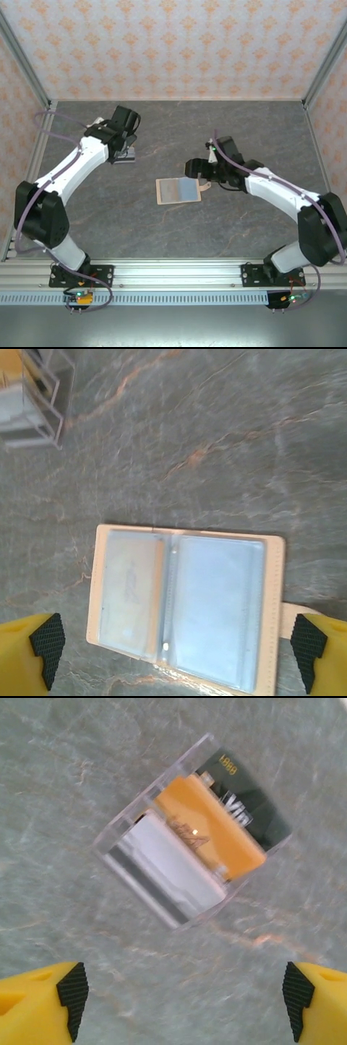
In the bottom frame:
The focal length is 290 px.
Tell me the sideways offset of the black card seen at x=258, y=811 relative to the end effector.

right 5.6 centimetres

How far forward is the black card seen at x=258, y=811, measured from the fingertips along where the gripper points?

15.2 centimetres

